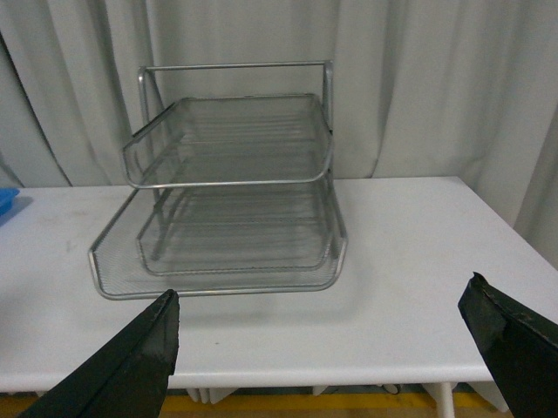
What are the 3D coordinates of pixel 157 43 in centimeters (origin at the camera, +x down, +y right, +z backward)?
(-28.5, -20.5, -57.9)

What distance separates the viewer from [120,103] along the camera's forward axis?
651 millimetres

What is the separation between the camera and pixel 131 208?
0.474 metres

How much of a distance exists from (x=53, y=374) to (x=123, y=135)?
1.496 ft

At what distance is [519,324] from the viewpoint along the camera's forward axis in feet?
0.257

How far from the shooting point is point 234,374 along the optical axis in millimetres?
369

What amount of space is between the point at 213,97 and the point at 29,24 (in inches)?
12.38

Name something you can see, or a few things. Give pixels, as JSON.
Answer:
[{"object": "rack", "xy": [227, 192]}]

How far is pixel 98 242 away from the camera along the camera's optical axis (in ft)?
1.228

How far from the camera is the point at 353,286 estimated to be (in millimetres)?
481

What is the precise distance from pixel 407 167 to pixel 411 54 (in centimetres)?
22.7

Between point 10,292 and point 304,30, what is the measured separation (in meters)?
0.616

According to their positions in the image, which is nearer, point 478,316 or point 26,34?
point 478,316

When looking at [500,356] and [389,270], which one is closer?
[500,356]

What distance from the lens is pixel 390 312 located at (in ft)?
1.442

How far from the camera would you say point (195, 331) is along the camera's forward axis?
1.374 feet

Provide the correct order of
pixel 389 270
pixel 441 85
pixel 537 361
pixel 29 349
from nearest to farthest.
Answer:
pixel 537 361
pixel 29 349
pixel 389 270
pixel 441 85

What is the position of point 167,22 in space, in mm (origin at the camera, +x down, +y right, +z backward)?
(-312, -182, -561)
